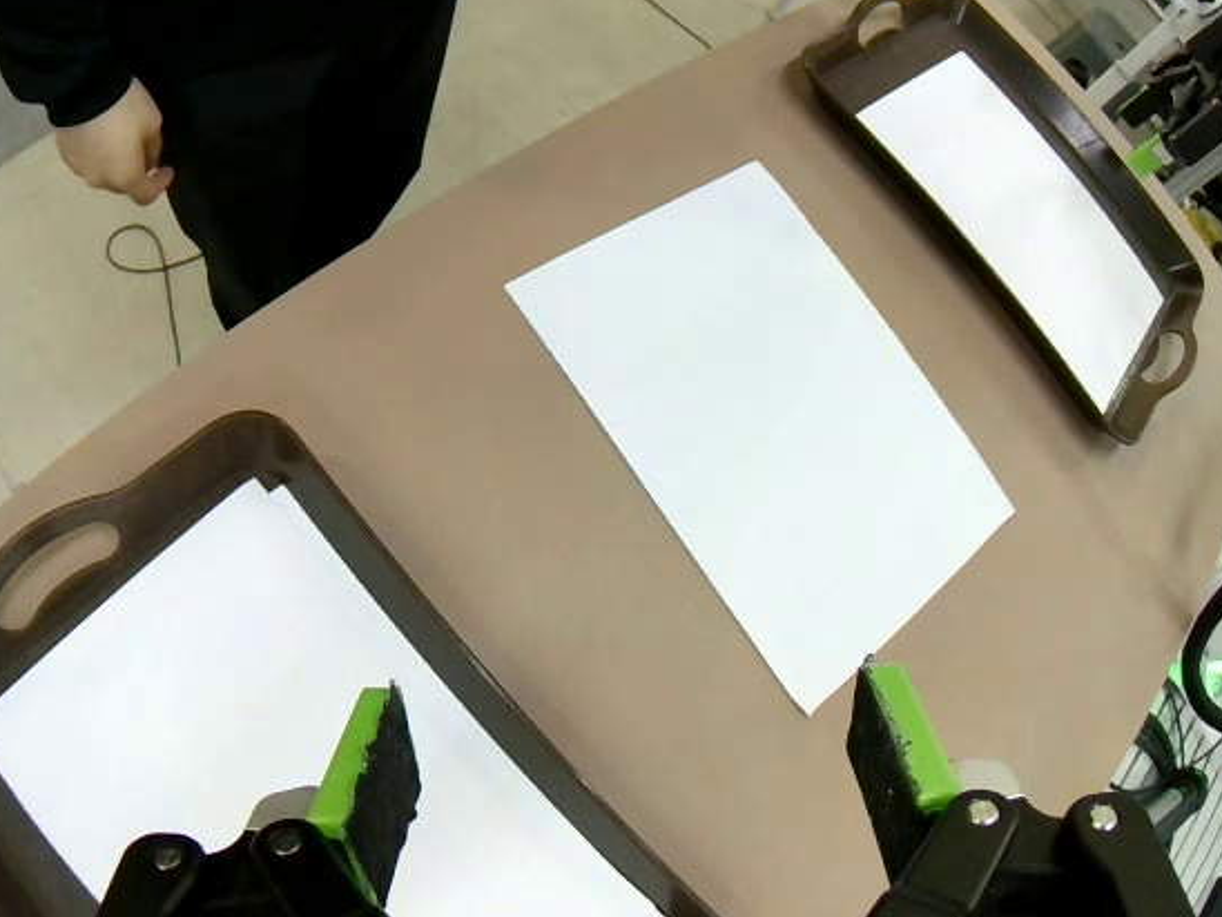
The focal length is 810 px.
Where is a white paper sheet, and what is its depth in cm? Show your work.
Position in the image: (761, 400)
Opposite edges: (637, 222), (912, 615)
Size in pixels = √((912 − 637)² + (615 − 222)²) = 480 px
True size ≈ 29.4 cm
Depth = focal length × true size / size in pixels = 810 × 29.4 / 480 = 49.6 cm
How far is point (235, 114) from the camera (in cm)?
53.7
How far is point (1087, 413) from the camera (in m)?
0.524
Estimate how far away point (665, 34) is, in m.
1.749
